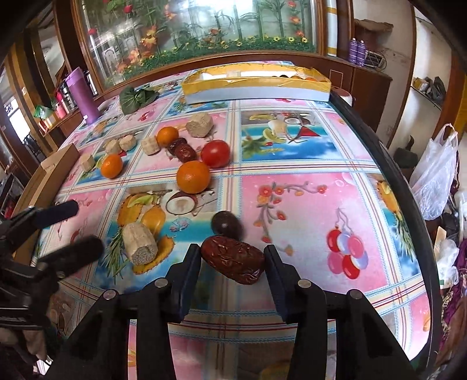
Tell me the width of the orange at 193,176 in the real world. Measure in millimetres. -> 33 mm
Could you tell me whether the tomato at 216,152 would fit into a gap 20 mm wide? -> nope
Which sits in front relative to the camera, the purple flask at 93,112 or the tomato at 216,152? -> the tomato
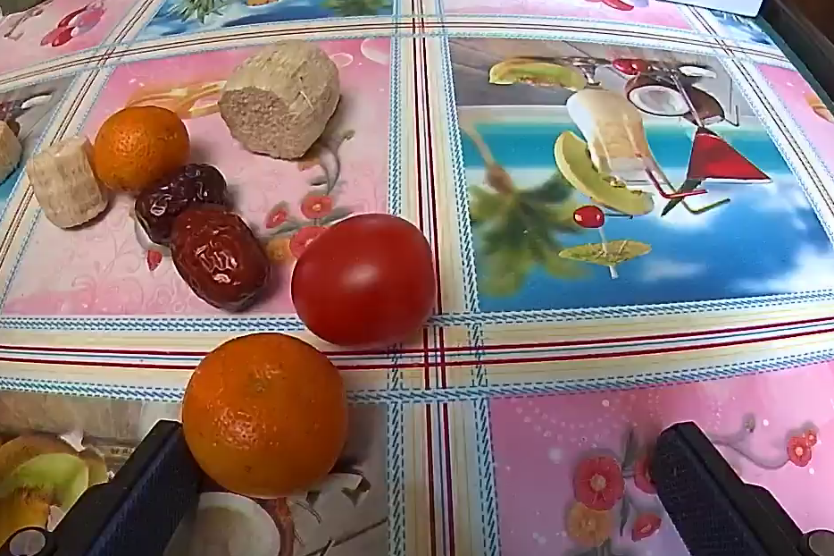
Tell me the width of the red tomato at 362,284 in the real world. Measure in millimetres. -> 31 mm
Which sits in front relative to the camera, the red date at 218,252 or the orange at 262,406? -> the orange
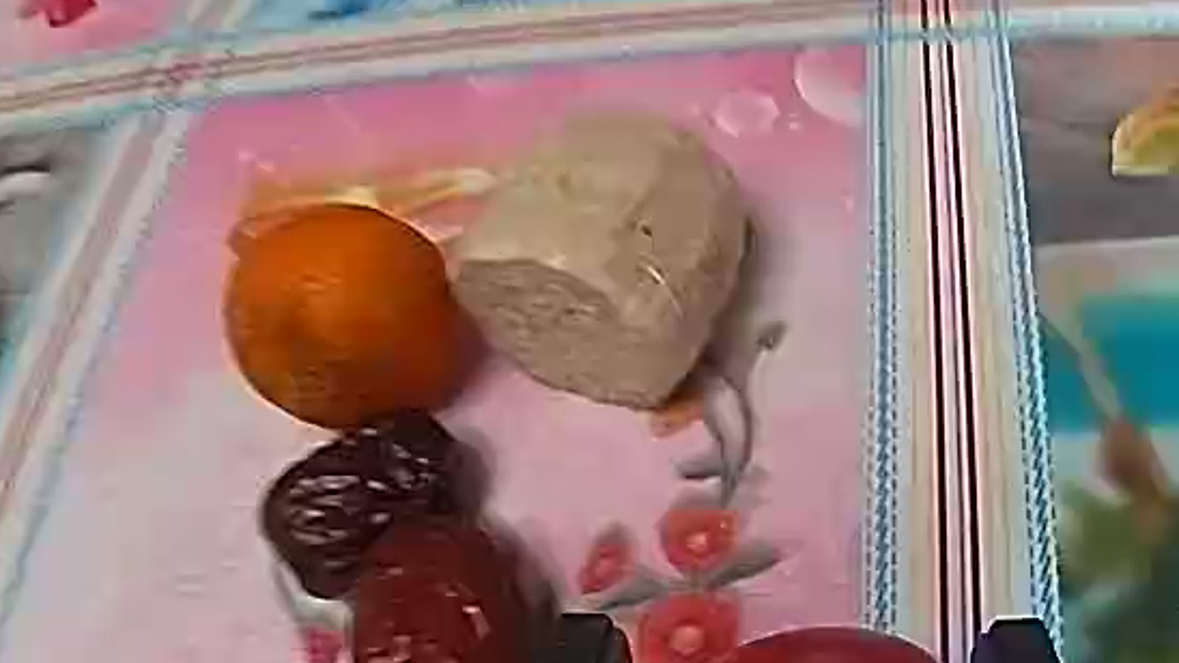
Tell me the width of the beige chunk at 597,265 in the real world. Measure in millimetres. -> 32 mm
